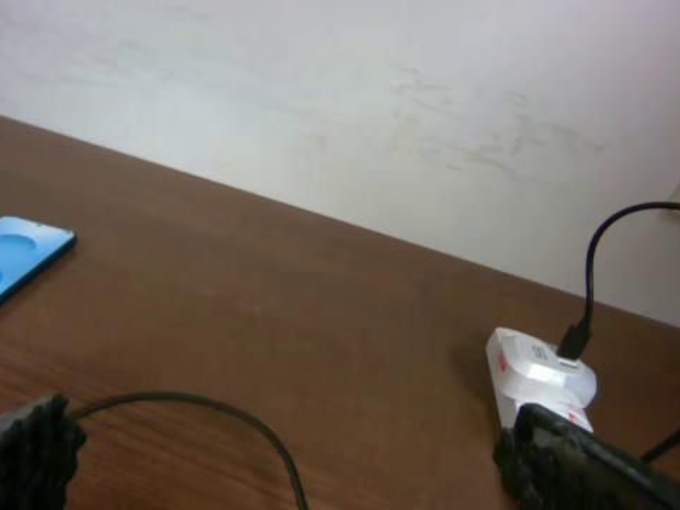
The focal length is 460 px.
What is the distance between the camera and point column 526, row 257? Report lengths in centimeters.
63.0
Which of point column 122, row 166 and point column 631, row 33 is at the greater distance from the camera?
point column 122, row 166
20 centimeters: is point column 333, row 53 farther than that from the camera? (Y/N)
Y
Point column 170, row 111 is how far from the camera? Report lengths in centimeters.
59.9
Looking at this photo, is point column 245, row 169 or point column 30, row 391 farther from where the picture was taken?
point column 245, row 169
